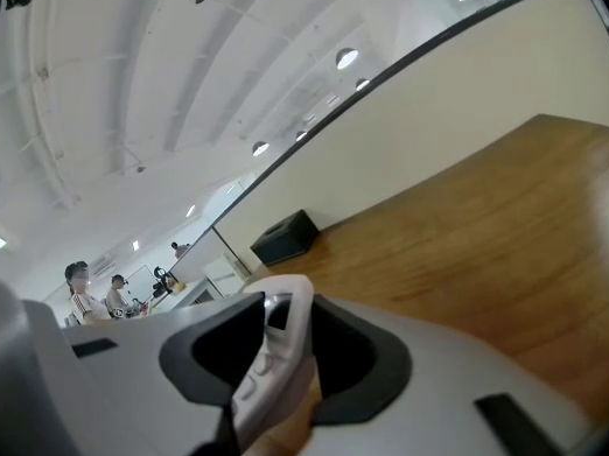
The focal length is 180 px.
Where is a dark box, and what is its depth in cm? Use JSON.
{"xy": [285, 234], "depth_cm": 50.0}
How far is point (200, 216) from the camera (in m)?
5.464
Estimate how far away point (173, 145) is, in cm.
380.2
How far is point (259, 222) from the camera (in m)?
0.710
